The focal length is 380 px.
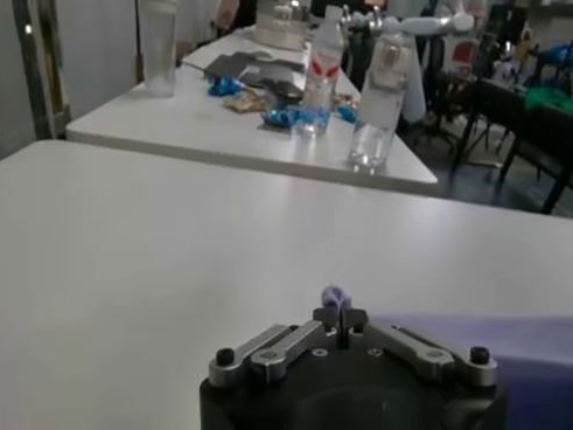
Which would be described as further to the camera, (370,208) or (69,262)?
(370,208)

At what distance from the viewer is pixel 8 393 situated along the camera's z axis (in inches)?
9.27

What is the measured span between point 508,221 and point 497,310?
224mm

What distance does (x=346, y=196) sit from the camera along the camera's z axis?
52.4 cm

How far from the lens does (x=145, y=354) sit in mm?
269

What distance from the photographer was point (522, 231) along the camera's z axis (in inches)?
20.23

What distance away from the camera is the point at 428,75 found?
3.379 metres

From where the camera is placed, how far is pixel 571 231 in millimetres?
535

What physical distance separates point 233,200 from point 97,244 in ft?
0.529

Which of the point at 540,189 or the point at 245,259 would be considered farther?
the point at 540,189

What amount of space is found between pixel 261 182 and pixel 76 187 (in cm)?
21.7

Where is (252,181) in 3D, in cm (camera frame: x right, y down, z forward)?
(-4.4, -4.5, 52.7)

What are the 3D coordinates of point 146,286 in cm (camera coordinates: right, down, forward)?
(-11.4, 5.9, 32.6)

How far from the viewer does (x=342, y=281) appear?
37.0cm

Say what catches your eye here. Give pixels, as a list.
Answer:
- shirt [550,352]

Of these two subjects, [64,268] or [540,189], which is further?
[540,189]

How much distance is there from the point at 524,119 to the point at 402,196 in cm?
213.5

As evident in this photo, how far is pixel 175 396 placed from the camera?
24.5cm
